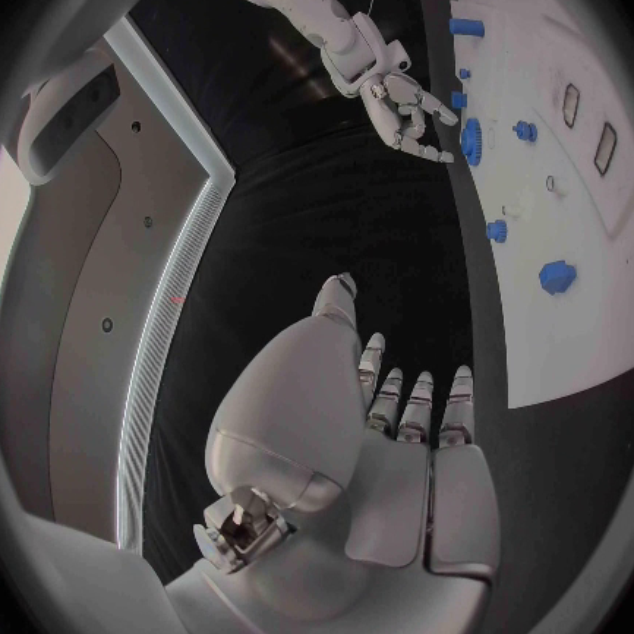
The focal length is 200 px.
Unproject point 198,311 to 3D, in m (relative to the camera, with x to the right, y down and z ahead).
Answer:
(-0.768, -0.026, 1.162)

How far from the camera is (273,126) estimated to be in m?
1.24

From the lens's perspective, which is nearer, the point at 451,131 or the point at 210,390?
the point at 451,131

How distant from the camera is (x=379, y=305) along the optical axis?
596 mm

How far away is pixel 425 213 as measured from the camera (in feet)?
2.03

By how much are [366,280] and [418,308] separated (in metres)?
0.19

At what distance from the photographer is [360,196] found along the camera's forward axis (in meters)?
0.80

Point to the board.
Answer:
(584, 322)

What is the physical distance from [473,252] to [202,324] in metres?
1.26

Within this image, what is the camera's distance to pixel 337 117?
3.471 ft

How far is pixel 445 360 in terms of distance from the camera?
0.45m

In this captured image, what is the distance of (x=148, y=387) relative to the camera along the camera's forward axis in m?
1.08

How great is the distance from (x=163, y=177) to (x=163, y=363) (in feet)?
3.68

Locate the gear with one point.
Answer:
[472, 139]

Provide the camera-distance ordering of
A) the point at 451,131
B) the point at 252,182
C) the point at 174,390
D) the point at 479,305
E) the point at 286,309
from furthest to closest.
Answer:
1. the point at 252,182
2. the point at 174,390
3. the point at 286,309
4. the point at 451,131
5. the point at 479,305

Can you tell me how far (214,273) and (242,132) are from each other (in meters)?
1.02

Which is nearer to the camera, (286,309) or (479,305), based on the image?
(479,305)

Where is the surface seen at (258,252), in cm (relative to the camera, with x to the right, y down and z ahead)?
(-31.9, -27.8, 103.1)

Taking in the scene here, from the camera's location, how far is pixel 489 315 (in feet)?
0.66
